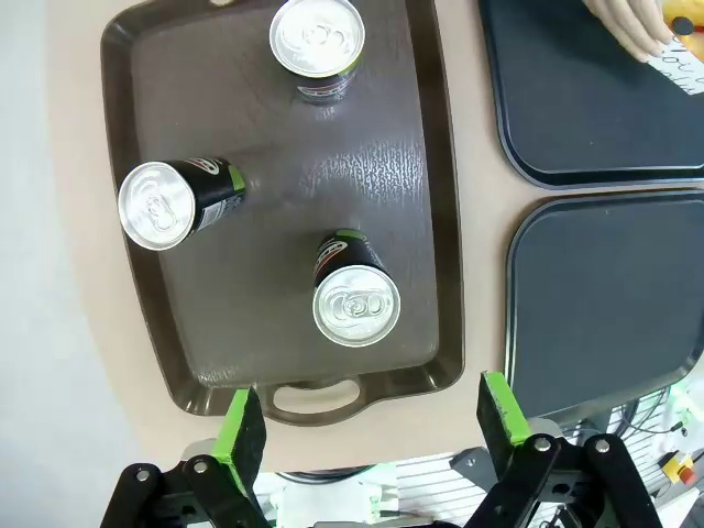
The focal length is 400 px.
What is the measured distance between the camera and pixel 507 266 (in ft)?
1.164

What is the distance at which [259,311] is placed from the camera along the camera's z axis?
35.6cm

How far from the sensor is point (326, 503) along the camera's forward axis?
57.6 centimetres

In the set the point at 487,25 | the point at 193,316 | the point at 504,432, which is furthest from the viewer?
the point at 193,316

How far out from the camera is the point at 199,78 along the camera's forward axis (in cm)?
28.7

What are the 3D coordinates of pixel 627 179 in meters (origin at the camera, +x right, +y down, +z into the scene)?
(0.278, -0.109, 0.339)

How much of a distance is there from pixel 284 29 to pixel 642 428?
3.010ft

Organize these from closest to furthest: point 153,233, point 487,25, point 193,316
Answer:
point 153,233 → point 487,25 → point 193,316

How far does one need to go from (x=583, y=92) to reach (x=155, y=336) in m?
0.467

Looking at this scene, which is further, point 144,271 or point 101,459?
point 101,459

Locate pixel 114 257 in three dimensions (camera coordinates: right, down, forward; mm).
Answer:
(-235, -25, 332)

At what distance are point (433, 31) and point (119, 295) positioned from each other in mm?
375

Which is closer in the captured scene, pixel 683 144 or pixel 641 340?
pixel 683 144

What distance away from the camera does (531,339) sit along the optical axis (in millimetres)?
387

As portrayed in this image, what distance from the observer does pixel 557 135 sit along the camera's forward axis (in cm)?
32.2

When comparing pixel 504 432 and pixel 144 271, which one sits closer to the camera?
pixel 504 432

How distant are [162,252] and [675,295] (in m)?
0.584

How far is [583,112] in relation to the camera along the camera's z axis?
1.035ft

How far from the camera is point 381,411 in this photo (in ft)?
1.324

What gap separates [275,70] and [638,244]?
1.334 ft

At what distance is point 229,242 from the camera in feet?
1.097

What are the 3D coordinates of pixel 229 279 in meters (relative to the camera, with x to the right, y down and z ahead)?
(-0.118, -0.004, 0.345)

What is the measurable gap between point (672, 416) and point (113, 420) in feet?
3.345
